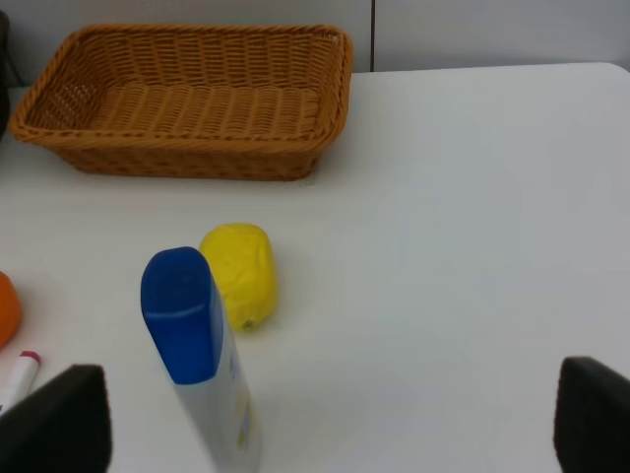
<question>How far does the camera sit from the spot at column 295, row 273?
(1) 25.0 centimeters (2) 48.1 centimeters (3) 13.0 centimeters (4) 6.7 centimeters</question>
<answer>(2)</answer>
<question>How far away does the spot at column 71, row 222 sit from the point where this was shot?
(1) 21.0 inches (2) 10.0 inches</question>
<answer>(1)</answer>
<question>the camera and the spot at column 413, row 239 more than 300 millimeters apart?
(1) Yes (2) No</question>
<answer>(1)</answer>
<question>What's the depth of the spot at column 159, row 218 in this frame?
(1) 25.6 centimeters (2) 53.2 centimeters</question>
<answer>(2)</answer>
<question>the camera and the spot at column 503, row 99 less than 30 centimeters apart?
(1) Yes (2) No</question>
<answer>(2)</answer>
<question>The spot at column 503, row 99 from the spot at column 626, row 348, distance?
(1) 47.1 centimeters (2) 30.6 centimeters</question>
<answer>(2)</answer>
